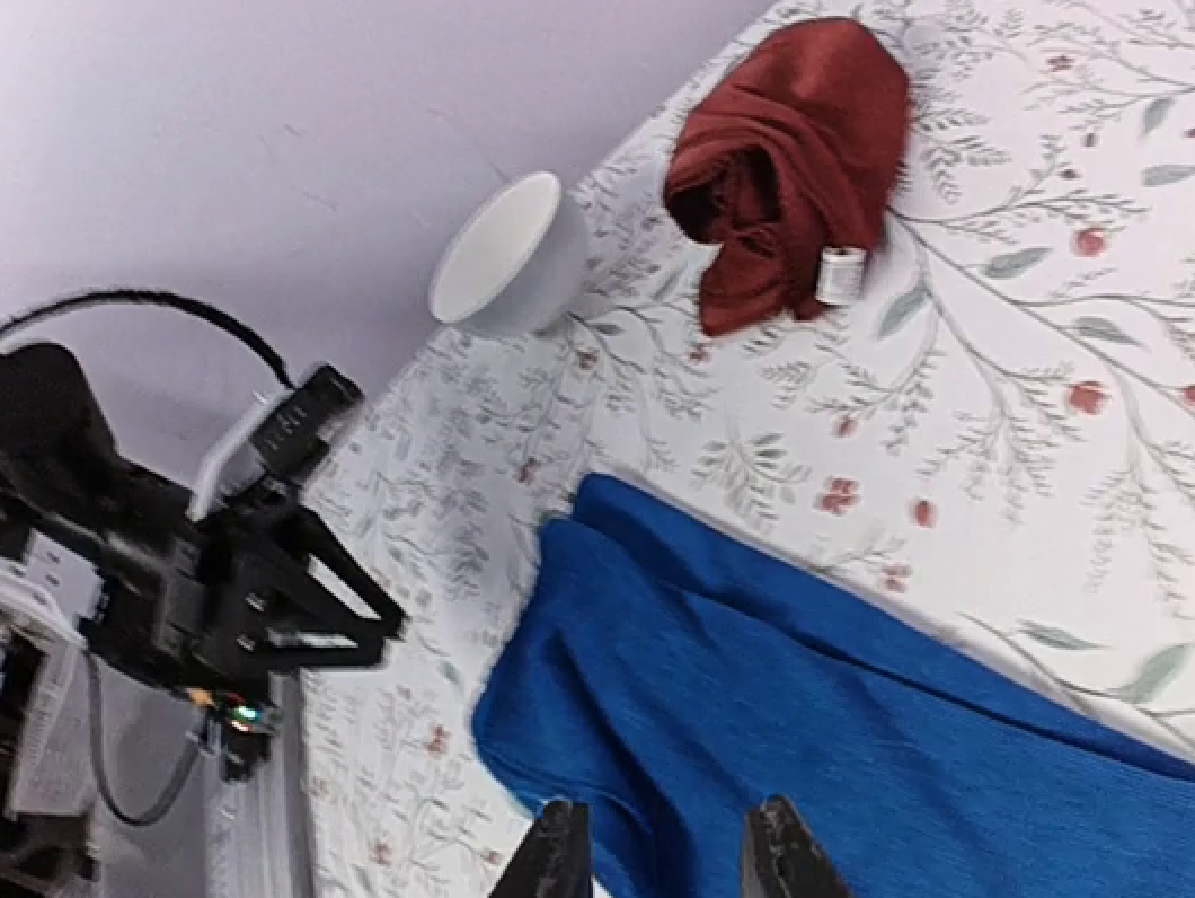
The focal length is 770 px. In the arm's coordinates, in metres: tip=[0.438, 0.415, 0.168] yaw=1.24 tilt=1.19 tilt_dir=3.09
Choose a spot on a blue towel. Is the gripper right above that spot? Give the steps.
Blue towel: at (684, 678)
Where the gripper would land: (973, 862)
Gap right in the picture ≈ -0.101 m
Gap up in the picture ≈ 0.089 m
Picture right, in the arm's axes = (cos(yaw), sin(yaw)) = (cos(1.24), sin(1.24)) = (0.325, 0.946)
Picture up, in the arm's axes = (-sin(yaw), cos(yaw)) = (-0.946, 0.325)
Move = gap right × picture right + gap up × picture up = -0.101 × (0.325, 0.946) + 0.089 × (-0.946, 0.325) = (-0.117, -0.067) m
Goal = tip + move = (0.438, 0.415) + (-0.117, -0.067) = (0.321, 0.348) m
Distance to move = √((-0.117)² + (-0.067)²) = 0.135 m
Lined up (within 0.02 m)? 0.135 ≥ 0.02, so no
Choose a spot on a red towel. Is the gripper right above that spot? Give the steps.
Red towel: at (790, 156)
Where the gripper would land: (973, 862)
Gap right in the picture ≈ 0.005 m (measured in the arm's xy plane; from this camera angle, the point appears left of the landing spot)
Gap up in the picture ≈ 0.289 m
Picture right, in the arm's axes = (cos(yaw), sin(yaw)) = (cos(1.24), sin(1.24)) = (0.325, 0.946)
Picture up, in the arm's axes = (-sin(yaw), cos(yaw)) = (-0.946, 0.325)
Move = gap right × picture right + gap up × picture up = 0.005 × (0.325, 0.946) + 0.289 × (-0.946, 0.325) = (-0.272, 0.099) m
Goal = tip + move = (0.438, 0.415) + (-0.272, 0.099) = (0.166, 0.514) m
Distance to move = √((-0.272)² + 0.099²) = 0.289 m
Lined up (within 0.02 m)? 0.289 ≥ 0.02, so no
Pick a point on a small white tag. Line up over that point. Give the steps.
Small white tag: at (839, 280)
Where the gripper would land: (973, 862)
Gap right in the picture ≈ 0.001 m
Gap up in the picture ≈ 0.238 m
Picture right, in the arm's axes = (cos(yaw), sin(yaw)) = (cos(1.24), sin(1.24)) = (0.325, 0.946)
Picture up, in the arm's axes = (-sin(yaw), cos(yaw)) = (-0.946, 0.325)
Move = gap right × picture right + gap up × picture up = 0.001 × (0.325, 0.946) + 0.238 × (-0.946, 0.325) = (-0.225, 0.078) m
Goal = tip + move = (0.438, 0.415) + (-0.225, 0.078) = (0.213, 0.493) m
Distance to move = √((-0.225)² + 0.078²) = 0.238 m
Already lined up (within 0.02 m)? 0.238 ≥ 0.02, so no
